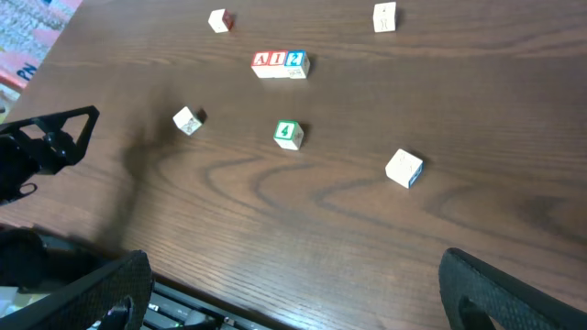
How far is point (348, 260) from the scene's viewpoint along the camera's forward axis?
1.142ft

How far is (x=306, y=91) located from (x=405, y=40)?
0.537ft

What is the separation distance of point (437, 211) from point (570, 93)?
0.20 metres

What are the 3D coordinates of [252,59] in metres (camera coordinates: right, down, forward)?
(-0.069, -0.189, 0.537)

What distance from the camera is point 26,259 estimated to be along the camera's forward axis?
0.36 m

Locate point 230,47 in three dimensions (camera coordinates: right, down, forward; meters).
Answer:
(-0.115, -0.224, 0.571)

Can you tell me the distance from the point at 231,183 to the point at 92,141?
0.37m

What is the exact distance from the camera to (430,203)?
341mm

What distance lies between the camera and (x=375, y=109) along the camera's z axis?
412 millimetres

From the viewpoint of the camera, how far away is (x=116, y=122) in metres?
0.61

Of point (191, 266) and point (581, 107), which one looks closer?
point (581, 107)

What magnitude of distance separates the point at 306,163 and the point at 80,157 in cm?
29.9

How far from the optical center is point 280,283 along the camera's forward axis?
0.36 metres

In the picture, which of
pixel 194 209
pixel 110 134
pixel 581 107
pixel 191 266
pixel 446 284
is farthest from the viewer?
pixel 110 134

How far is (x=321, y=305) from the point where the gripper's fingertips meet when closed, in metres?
0.28

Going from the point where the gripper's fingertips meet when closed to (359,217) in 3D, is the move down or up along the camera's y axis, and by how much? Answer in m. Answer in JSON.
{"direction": "down", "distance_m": 0.031}

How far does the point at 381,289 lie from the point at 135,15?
32.75 inches

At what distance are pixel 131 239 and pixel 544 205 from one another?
547 mm

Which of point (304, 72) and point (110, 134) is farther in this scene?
point (110, 134)

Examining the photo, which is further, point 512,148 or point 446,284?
point 512,148

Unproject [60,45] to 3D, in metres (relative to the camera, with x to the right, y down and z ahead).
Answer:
(-0.651, -0.335, 0.835)

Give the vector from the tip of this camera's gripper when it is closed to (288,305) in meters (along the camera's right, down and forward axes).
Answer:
(-0.003, 0.133, 0.256)

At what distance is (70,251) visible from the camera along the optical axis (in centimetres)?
44.5

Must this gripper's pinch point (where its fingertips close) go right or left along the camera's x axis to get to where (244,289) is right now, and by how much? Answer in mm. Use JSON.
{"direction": "left", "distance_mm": 59}

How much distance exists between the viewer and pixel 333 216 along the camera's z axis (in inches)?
14.74

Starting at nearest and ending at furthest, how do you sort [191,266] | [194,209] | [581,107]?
[581,107] < [191,266] < [194,209]

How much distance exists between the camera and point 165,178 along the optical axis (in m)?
0.50
